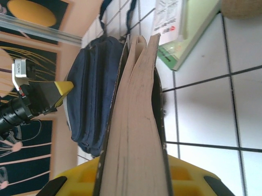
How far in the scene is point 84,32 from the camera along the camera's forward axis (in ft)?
2.752

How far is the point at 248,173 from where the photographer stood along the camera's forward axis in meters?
0.197

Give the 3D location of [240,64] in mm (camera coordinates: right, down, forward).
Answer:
(146, -47, 214)

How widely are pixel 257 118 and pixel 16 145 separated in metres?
0.827

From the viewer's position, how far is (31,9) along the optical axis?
0.673 m

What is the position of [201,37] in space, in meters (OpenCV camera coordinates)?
(0.116, -0.103, 0.266)

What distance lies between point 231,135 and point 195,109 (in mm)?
66

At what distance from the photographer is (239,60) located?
21.5cm

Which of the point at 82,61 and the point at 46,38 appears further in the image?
the point at 46,38

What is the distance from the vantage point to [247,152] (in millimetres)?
200

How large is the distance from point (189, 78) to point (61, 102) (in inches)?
11.22

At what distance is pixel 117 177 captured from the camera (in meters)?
0.054

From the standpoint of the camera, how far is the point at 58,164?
0.757m

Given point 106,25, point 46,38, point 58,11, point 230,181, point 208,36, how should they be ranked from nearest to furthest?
point 230,181, point 208,36, point 106,25, point 58,11, point 46,38

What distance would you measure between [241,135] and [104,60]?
10.93 inches

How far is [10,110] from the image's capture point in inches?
13.16

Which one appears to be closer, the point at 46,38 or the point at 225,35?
the point at 225,35

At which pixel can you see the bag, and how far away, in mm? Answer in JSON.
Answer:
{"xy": [90, 94], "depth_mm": 352}

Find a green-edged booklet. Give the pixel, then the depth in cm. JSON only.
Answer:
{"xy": [180, 41], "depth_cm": 27.5}
